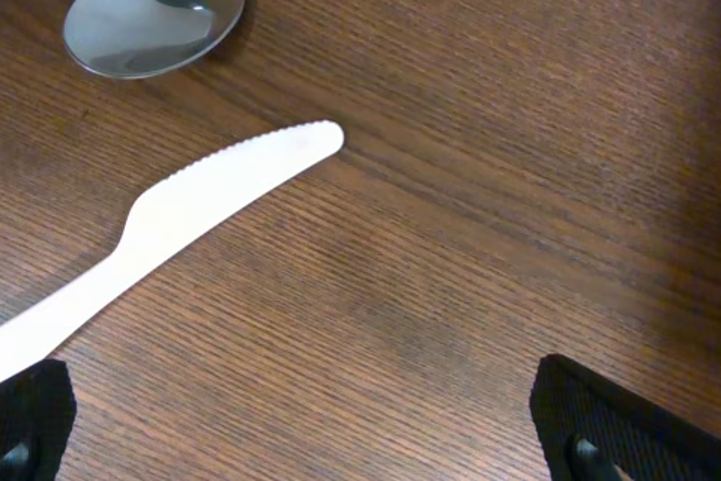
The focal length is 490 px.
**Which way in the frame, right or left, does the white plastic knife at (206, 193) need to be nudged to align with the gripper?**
right

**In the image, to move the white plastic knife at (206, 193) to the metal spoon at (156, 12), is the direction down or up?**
up

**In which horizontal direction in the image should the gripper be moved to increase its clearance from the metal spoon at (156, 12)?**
right

